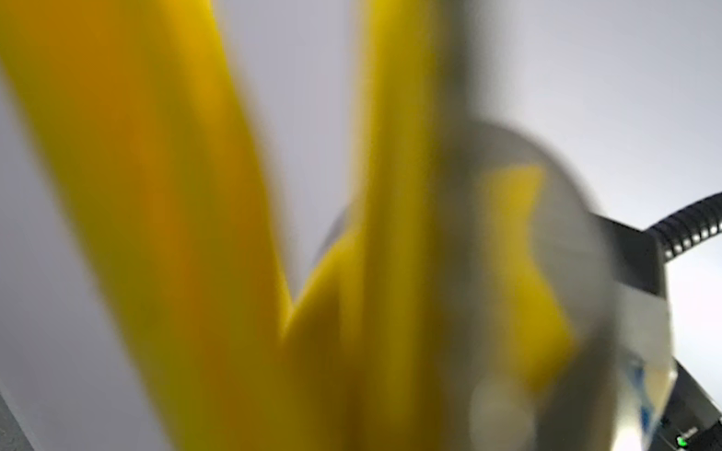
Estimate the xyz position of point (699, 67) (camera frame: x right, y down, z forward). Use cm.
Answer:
(39.2, -17.1, 74.9)

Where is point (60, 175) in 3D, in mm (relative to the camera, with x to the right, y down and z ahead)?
(-38, -6, 76)

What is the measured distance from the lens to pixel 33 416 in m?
0.663

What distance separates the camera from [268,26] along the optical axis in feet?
2.269

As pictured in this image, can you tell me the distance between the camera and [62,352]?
2.210 ft

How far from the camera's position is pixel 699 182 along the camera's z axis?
758mm

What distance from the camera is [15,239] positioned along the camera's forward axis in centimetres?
66.1

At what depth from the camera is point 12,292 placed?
0.660 meters

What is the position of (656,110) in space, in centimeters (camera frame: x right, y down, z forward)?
(34.2, -12.4, 74.6)

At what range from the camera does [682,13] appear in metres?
0.742

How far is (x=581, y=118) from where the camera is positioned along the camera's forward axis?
0.738 meters

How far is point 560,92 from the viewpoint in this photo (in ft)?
2.405
